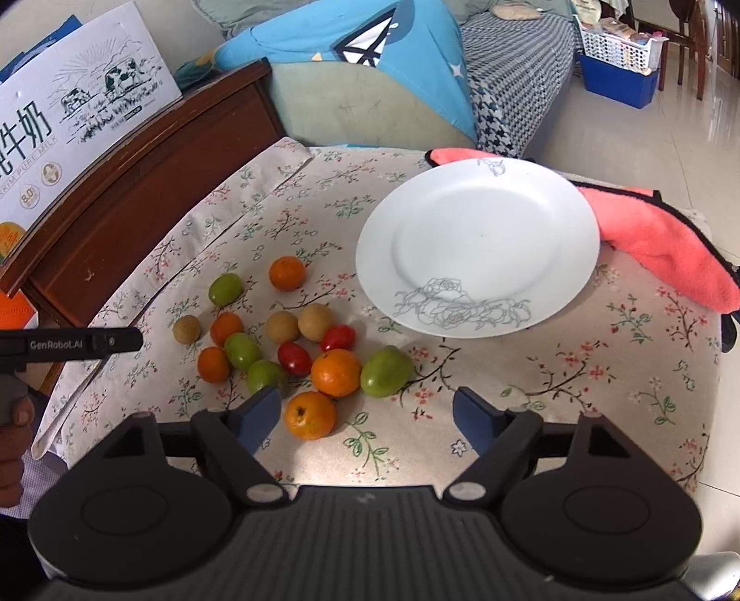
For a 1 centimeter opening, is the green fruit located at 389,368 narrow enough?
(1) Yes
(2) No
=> (2) No
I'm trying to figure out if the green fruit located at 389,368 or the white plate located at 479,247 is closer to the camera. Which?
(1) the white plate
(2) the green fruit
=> (2) the green fruit
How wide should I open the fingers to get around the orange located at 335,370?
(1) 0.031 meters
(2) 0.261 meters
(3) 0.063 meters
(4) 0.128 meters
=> (1) 0.031 meters
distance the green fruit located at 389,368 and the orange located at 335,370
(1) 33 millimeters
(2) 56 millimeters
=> (1) 33 millimeters
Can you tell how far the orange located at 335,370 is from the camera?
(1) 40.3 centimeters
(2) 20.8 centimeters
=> (2) 20.8 centimeters
